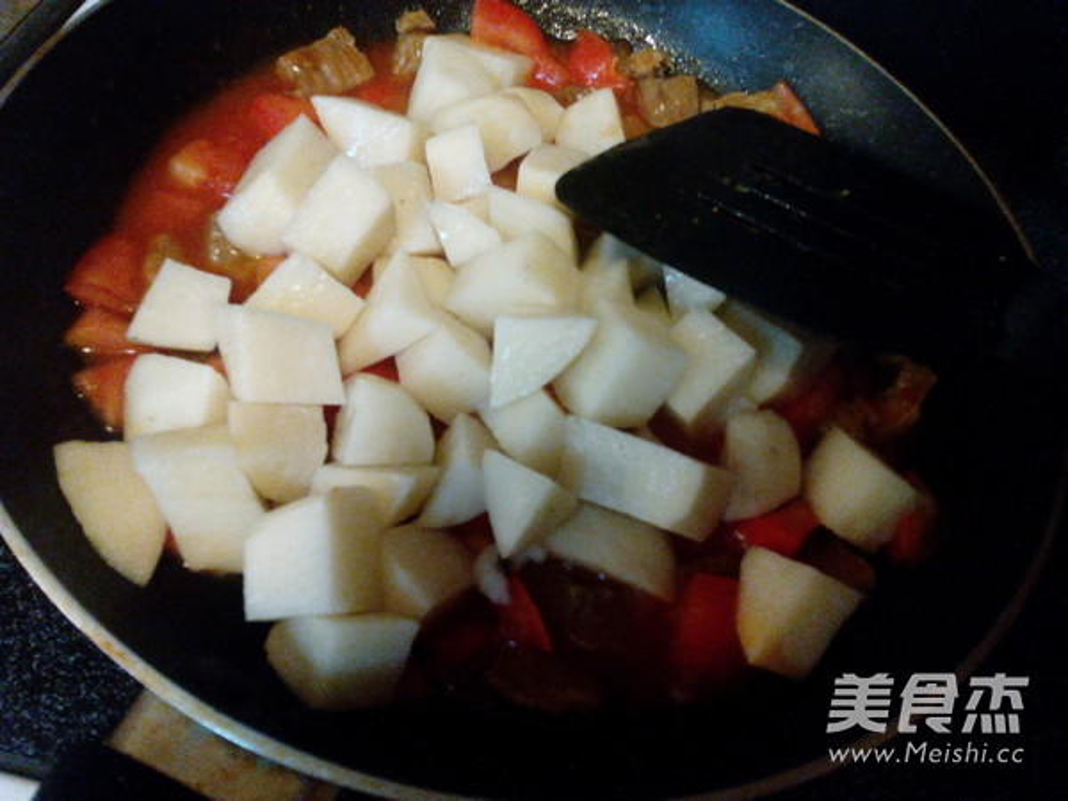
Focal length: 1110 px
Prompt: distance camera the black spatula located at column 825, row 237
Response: 27 cm

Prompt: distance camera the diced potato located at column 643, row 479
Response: 26 cm

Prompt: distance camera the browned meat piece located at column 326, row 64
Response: 34 cm

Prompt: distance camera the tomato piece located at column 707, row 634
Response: 26 cm

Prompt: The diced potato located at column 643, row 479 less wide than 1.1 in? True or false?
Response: True

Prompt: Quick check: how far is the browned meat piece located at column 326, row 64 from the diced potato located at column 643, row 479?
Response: 17 cm

